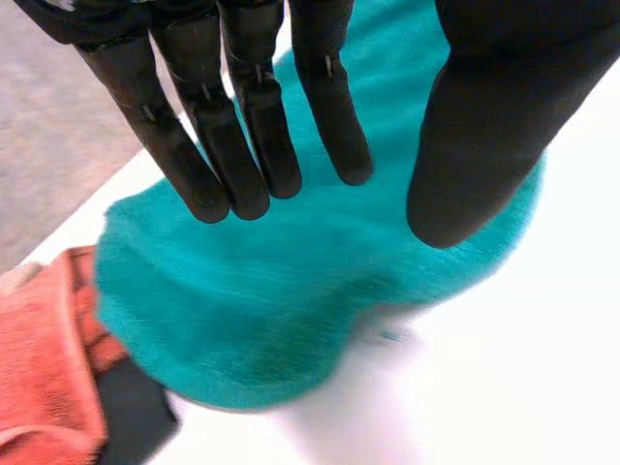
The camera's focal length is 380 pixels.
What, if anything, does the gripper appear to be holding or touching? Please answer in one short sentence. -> The gripper does not appear to be gripping anything, although its fingers are over a teal cloth.
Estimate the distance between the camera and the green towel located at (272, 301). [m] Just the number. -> 0.252
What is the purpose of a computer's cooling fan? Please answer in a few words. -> To prevent components from overheating
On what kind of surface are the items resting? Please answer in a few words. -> A plain white surface
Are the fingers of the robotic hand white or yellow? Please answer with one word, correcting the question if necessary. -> Black
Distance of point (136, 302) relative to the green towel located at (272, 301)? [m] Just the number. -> 0.100
